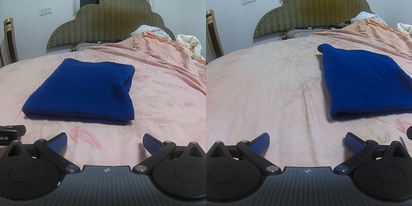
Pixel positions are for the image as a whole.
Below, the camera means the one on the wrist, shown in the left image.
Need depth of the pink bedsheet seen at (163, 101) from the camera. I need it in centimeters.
Roughly 23.6 centimeters.
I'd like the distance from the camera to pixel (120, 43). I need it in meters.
0.679 meters.
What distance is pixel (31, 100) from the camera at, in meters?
About 0.209 meters.
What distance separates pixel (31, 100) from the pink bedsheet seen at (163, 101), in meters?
approx 0.280 meters
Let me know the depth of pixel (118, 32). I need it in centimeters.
It's 142.6 centimeters away.
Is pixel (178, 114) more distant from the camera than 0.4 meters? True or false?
false
